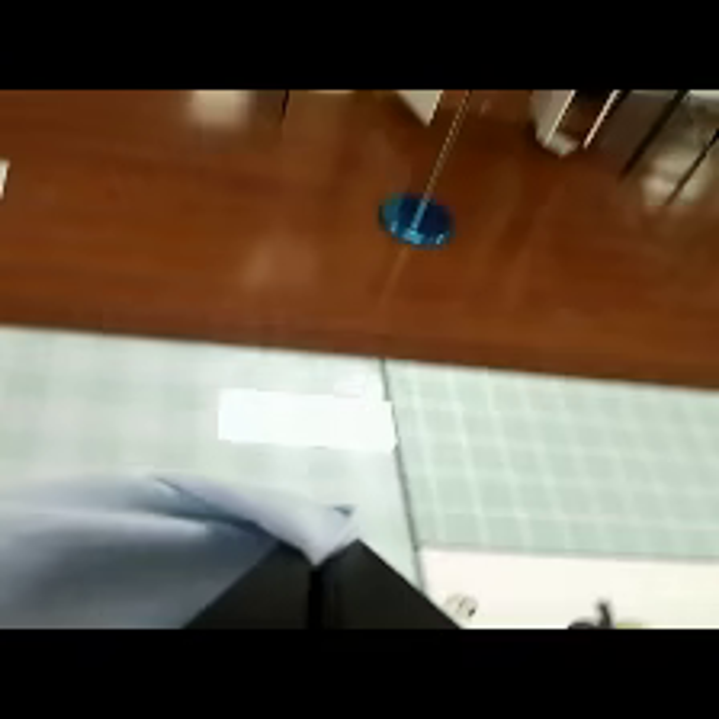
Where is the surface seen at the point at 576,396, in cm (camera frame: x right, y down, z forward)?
(33.5, -0.5, 93.4)

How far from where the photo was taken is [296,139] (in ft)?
3.69

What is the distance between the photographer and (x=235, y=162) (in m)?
1.06

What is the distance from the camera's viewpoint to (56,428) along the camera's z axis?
2.463 ft

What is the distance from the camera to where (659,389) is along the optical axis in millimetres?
974

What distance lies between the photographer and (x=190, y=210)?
98.5cm

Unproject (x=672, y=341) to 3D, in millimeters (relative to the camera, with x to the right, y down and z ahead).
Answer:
(508, -83, 1039)

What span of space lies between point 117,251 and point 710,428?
2.580ft

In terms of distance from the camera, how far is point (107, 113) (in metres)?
1.06

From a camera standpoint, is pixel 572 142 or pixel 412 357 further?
pixel 572 142

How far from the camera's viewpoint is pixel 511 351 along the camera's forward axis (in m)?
0.96

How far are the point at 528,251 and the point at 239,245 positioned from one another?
43.4 cm

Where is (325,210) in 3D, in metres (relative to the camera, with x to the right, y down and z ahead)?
(0.020, -0.270, 1.045)

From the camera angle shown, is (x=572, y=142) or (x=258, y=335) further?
(x=572, y=142)

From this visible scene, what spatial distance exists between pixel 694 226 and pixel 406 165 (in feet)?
1.64

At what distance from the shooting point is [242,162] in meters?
1.07

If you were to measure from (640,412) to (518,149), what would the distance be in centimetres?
54.3

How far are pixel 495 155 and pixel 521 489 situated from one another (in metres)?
0.64

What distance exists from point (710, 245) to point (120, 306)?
94.8 cm

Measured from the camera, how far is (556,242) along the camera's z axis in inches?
44.03
